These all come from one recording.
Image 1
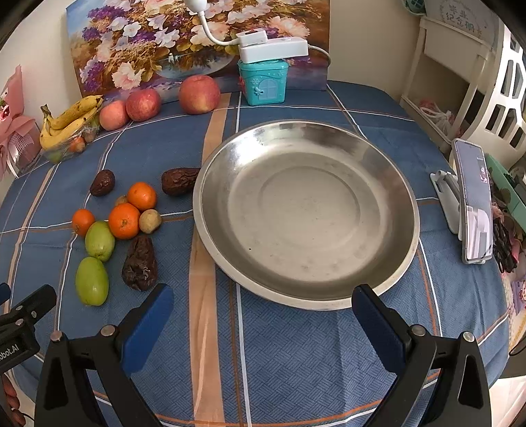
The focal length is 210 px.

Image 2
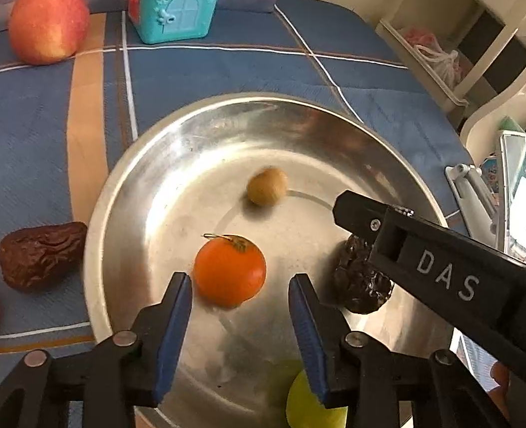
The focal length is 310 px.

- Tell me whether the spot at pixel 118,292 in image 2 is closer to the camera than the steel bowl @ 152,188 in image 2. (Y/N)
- Y.
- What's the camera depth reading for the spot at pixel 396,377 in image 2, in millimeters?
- 67 mm.
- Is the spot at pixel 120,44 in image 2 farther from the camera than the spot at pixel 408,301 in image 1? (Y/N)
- Y.
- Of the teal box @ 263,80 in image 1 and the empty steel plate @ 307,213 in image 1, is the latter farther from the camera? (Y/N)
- N.
